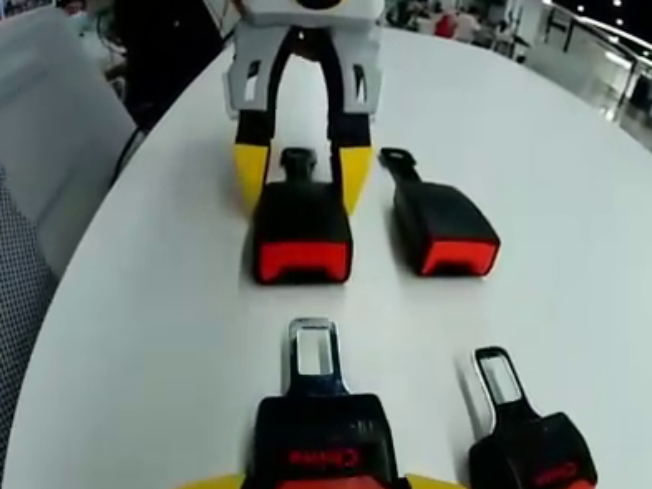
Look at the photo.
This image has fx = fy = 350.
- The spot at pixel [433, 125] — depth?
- 39.6 centimetres
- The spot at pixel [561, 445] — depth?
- 9.9 centimetres
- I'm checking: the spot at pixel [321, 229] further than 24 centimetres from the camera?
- no
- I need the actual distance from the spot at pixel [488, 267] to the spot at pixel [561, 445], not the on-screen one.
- 11.4 centimetres
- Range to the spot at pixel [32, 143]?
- 24.9 centimetres
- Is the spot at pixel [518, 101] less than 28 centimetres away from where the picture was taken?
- no
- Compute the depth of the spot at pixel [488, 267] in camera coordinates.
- 19.5 centimetres
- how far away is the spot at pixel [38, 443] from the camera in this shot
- 10.4 centimetres
